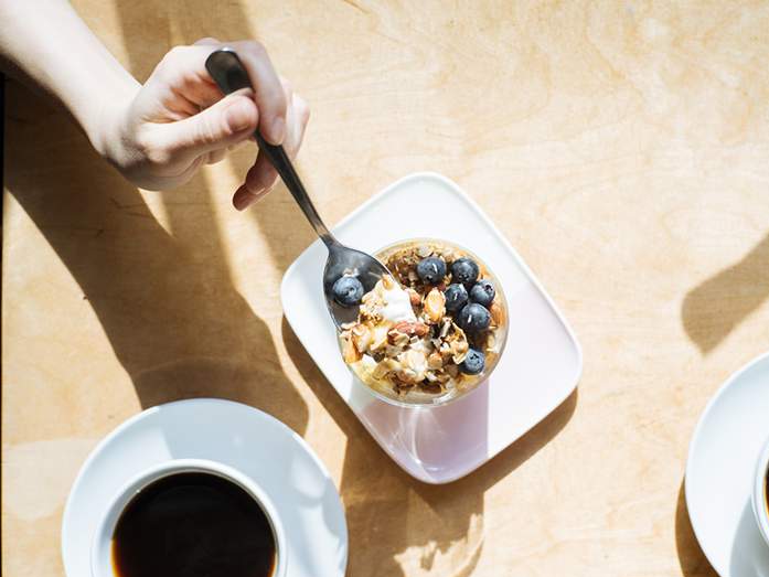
Query: Range to the white square plate located at x=515, y=372?
Result: Its depth is about 639 mm.
Query: what is distance between the white square plate located at x=515, y=372 and the metal spoon located at x=282, y=164
Result: Roughly 175 mm in a straight line.
Query: i need the depth for the glass dessert cup located at x=428, y=324
Result: 575 mm, roughly.
Query: need width of the glass dessert cup located at x=428, y=324
Result: I'd estimate 85 mm.
